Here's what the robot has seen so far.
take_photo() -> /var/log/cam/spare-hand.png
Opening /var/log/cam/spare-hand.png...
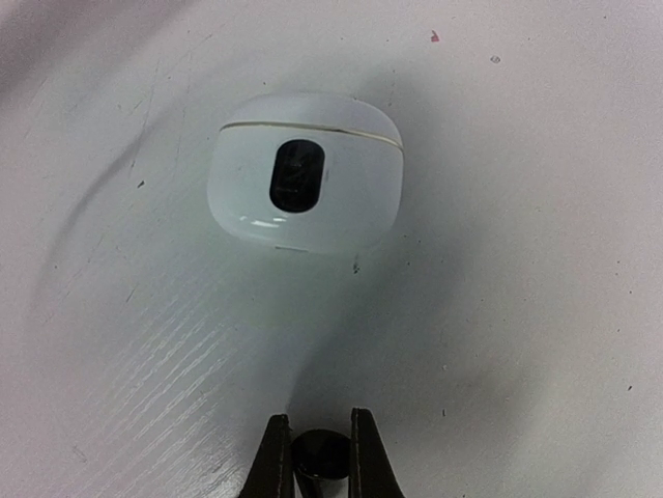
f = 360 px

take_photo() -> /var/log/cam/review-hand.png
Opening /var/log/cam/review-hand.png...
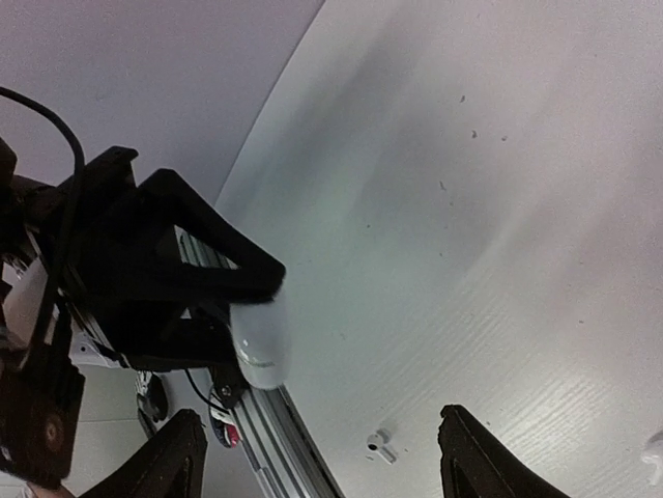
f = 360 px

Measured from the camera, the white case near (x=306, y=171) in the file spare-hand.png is 8.7cm away.
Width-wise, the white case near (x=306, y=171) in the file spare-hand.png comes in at 5.1cm.
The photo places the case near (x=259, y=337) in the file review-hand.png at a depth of 12.6cm.
